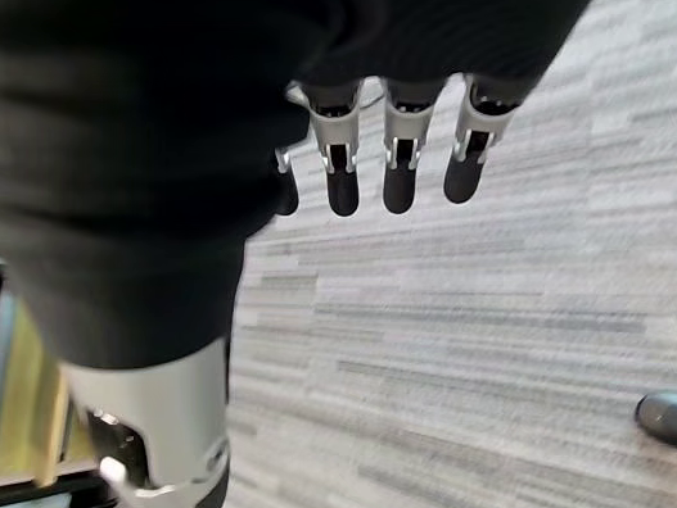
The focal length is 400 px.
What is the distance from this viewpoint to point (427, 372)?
2.132ft

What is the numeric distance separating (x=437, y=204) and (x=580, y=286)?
0.809 ft

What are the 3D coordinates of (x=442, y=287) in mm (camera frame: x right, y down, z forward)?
(168, 56, 664)

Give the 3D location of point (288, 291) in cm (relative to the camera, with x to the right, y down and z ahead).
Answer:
(-11.0, 8.3, 87.1)

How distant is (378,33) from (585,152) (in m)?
0.62

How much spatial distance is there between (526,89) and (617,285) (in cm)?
53.3

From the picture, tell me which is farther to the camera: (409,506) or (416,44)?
(409,506)

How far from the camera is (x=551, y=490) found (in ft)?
1.69

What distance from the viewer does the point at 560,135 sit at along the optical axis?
608mm

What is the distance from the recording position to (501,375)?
0.58 m

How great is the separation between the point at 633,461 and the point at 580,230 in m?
0.29

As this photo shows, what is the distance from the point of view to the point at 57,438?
38.28 inches

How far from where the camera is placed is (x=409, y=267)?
0.71 meters

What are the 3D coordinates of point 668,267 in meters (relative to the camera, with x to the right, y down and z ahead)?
(0.391, 0.017, 0.501)

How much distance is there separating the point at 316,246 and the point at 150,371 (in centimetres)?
78.4

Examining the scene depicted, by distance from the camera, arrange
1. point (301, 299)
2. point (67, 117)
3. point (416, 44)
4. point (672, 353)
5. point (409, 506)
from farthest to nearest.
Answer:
1. point (301, 299)
2. point (409, 506)
3. point (672, 353)
4. point (416, 44)
5. point (67, 117)

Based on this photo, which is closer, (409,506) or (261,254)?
(409,506)

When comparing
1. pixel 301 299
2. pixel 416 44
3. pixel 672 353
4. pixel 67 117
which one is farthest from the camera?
pixel 301 299

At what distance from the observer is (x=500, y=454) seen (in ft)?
1.84

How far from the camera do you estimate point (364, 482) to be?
67.3 centimetres

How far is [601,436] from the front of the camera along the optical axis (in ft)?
1.64

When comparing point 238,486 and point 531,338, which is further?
point 238,486

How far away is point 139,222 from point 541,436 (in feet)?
2.04
